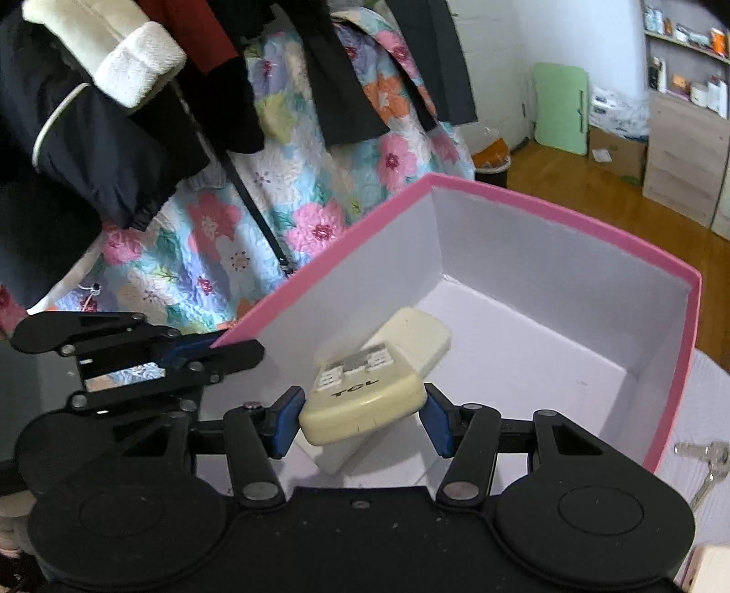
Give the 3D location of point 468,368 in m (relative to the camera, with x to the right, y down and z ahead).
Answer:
(0.082, 0.040, 0.247)

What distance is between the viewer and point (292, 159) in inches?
26.02

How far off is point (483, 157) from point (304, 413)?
147.9 cm

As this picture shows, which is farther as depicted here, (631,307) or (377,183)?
(377,183)

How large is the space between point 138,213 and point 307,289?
1.097 feet

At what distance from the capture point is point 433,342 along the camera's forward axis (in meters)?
0.25

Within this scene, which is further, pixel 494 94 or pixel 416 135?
pixel 494 94

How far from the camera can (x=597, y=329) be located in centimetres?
20.2

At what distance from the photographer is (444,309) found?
289 millimetres

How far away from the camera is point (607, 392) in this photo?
195mm

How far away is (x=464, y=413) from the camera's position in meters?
0.10

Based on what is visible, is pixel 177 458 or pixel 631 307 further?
pixel 631 307

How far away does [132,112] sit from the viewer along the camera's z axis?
310 millimetres

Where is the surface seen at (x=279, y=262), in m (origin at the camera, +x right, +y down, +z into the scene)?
(-0.199, -0.133, 0.817)

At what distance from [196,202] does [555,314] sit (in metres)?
0.70

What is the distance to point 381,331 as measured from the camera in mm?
271

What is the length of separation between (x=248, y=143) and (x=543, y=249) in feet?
1.71

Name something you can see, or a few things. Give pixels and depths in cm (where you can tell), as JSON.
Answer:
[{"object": "bed", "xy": [703, 392]}, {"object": "pink box", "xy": [570, 219], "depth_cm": 16.8}]
